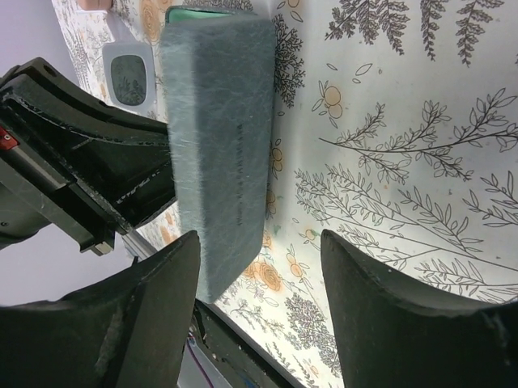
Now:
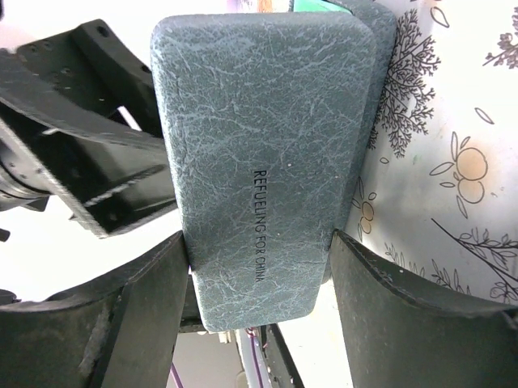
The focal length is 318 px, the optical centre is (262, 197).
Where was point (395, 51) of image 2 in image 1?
[275, 40]
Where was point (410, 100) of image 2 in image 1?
[290, 68]
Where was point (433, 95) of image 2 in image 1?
[303, 62]
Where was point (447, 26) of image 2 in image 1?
[302, 21]
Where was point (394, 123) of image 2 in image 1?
[283, 86]
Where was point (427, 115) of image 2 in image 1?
[302, 75]
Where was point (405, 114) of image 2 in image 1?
[288, 78]
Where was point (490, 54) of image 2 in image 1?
[326, 33]
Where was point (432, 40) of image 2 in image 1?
[295, 30]
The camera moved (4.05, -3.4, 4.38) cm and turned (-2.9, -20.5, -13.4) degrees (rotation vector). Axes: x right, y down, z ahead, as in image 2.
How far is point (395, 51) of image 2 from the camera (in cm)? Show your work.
Same point in image 1: (275, 40)
Lens distortion: small
Without the rotation = (275, 40) rotated by (2.9, 20.5, 13.4) degrees = (442, 24)
Shift in x = 442 - 395 = 47 px
Pixels from centre = 442 - 262 = 180 px
Depth = (focal length × move right - pixels from centre × move ahead) / shift = (318 × 4.05 - 180 × 4.38) / 47 = (1287.9 - 788.4) / 47 = 499.5 / 47 = 10.6 cm
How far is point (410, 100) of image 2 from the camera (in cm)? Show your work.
Same point in image 1: (290, 68)
Lens distortion: small
Without the rotation = (290, 68) rotated by (2.9, 20.5, 13.4) degrees = (453, 57)
Shift in x = 453 - 410 = 43 px
Pixels from centre = 453 - 262 = 191 px
Depth = (focal length × move right - pixels from centre × move ahead) / shift = (318 × 4.05 - 191 × 4.38) / 43 = (1287.9 - 836.58) / 43 = 451.32 / 43 = 10.5 cm
